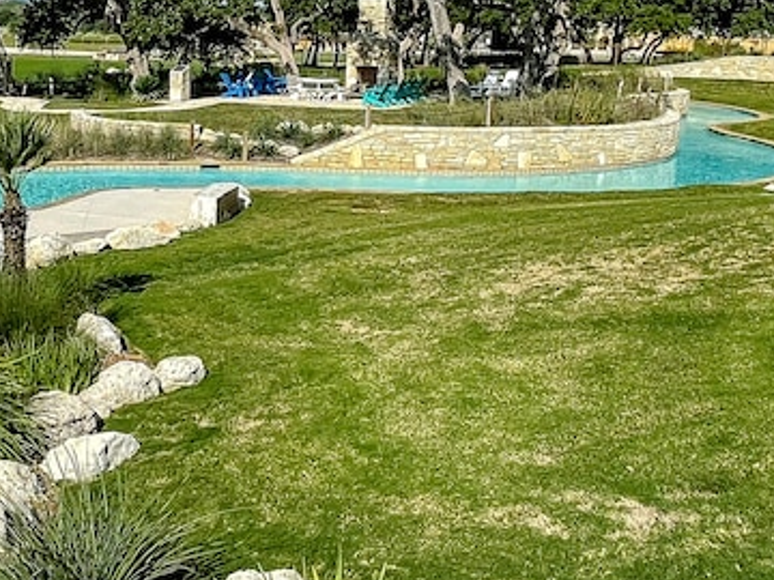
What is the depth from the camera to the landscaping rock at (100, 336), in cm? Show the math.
Opposite edges: (79, 316), (126, 353)
Physical size parallel to the image plane ~ 41.6 cm
Size in pixels = sqrt((126 - 79)**2 + (353 - 316)**2) = 60 px
Focal length ~ 1020 px
Depth = focal length * physical size / size in pixels = 1020 * 41.6 / 60 = 707.2 cm
